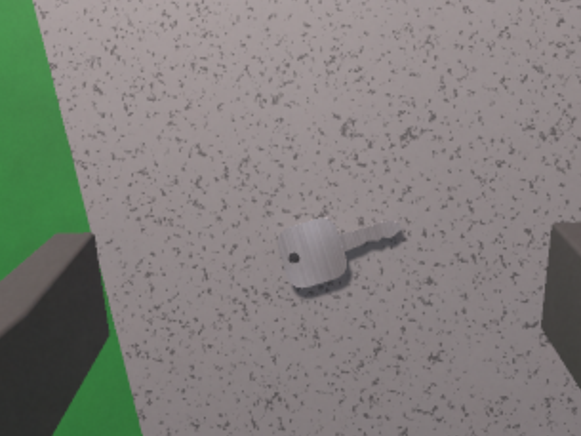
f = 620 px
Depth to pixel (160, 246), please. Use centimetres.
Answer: It's roughly 23 cm from the lens.
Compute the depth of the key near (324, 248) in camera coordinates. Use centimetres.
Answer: Depth: 22 cm.
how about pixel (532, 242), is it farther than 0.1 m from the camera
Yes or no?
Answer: yes
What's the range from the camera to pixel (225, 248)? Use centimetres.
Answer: 22 cm from the camera.
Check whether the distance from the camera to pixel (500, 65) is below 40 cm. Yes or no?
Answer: yes
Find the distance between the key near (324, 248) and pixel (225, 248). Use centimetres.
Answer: Just about 4 cm.
